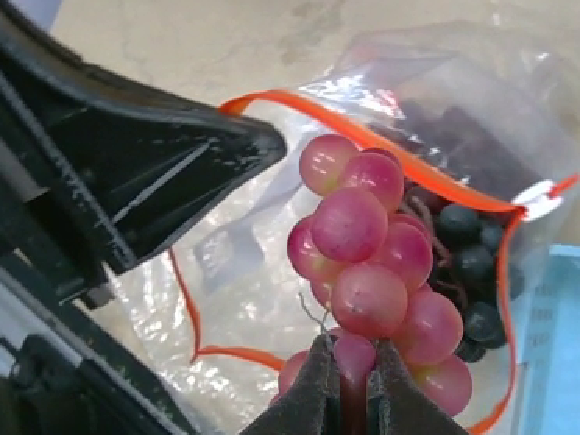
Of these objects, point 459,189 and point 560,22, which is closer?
point 459,189

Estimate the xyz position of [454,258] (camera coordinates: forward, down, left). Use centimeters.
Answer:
(27.1, 1.8, -7.4)

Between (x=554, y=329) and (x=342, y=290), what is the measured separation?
285 mm

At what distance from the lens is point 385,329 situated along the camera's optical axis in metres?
0.134

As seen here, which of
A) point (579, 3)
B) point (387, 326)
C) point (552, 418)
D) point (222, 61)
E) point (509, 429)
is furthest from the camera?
point (222, 61)

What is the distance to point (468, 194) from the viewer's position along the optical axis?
0.222 m

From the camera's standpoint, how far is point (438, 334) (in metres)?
0.140

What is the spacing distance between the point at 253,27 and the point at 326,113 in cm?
31.8

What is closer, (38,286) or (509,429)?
(509,429)

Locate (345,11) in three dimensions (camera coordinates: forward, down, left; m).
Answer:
(0.484, -0.157, -0.043)

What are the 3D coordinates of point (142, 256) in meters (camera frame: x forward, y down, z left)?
(0.241, 0.015, 0.056)

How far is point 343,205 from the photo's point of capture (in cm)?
13.9

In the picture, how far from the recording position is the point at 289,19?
51.1cm

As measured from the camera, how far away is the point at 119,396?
21.62 inches

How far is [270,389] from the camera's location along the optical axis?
478mm

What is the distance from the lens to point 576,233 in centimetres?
37.4

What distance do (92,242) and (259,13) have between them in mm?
350

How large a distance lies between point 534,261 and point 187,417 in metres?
0.356

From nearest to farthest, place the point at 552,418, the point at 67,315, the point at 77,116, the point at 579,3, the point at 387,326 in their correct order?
the point at 387,326 → the point at 77,116 → the point at 552,418 → the point at 579,3 → the point at 67,315

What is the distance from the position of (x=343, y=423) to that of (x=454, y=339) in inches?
2.52

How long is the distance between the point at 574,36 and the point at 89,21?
17.79 inches

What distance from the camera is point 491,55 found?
0.420 metres

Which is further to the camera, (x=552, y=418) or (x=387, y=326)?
(x=552, y=418)
